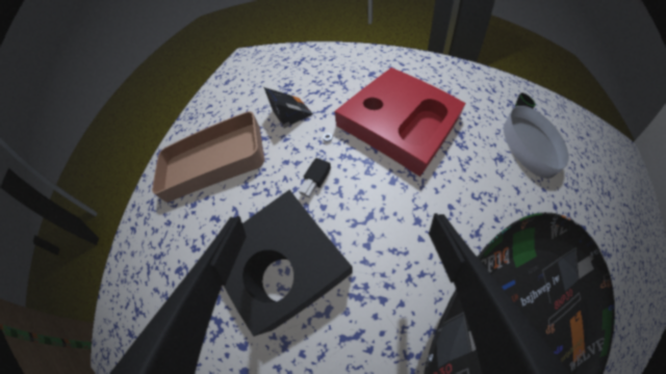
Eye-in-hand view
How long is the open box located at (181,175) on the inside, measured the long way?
14.9 cm

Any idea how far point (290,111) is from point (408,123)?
13.9 cm

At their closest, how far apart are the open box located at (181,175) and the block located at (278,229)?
7.2 cm

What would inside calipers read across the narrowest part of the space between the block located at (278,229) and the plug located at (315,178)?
1.2 cm

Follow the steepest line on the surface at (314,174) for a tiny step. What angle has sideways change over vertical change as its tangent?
89 deg

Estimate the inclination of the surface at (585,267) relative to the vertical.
58 deg

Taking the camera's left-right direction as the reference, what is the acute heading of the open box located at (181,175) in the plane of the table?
18 deg

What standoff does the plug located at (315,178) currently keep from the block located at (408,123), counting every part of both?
5.0 cm

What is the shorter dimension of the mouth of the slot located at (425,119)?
3.5 cm

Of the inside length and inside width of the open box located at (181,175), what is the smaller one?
7.2 cm

